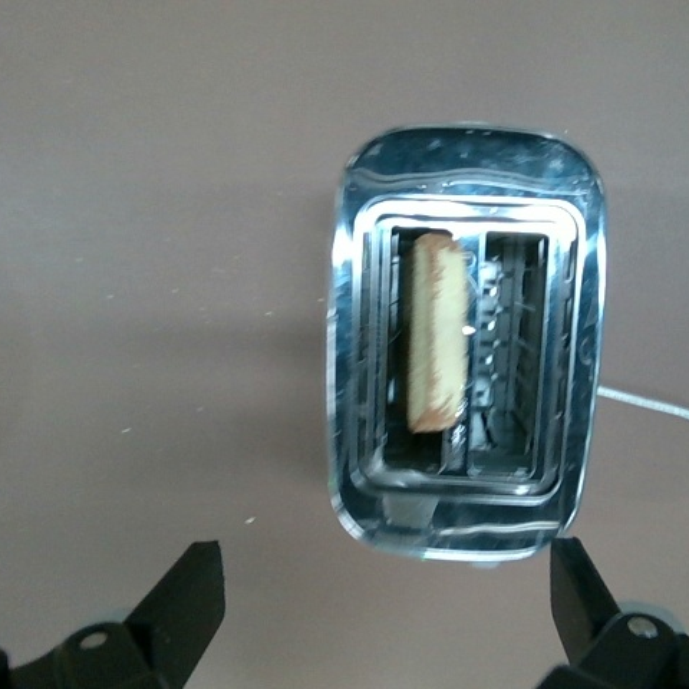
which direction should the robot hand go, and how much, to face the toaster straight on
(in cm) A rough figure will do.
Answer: right: 3 and up: 3
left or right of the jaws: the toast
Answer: right
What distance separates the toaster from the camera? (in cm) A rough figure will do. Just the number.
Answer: 30
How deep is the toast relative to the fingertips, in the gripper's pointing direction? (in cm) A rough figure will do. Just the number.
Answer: 13
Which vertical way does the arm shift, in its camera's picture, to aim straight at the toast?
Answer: up
